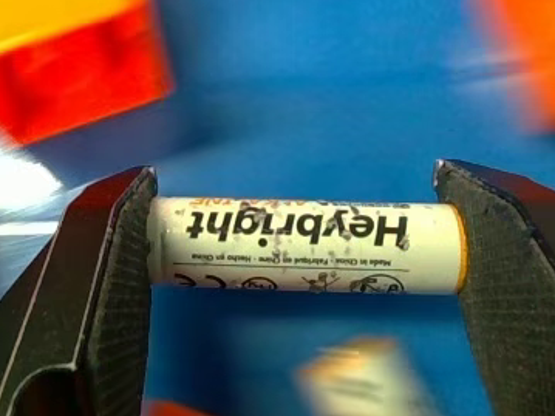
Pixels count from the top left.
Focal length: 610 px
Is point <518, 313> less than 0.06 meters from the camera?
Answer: no
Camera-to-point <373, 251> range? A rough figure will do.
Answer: The depth of point <373, 251> is 0.10 meters.
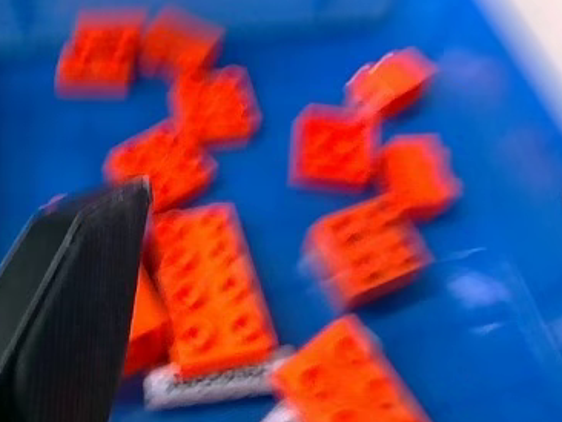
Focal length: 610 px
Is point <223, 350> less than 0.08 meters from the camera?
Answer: no
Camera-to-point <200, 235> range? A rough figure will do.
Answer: The depth of point <200, 235> is 0.21 meters.
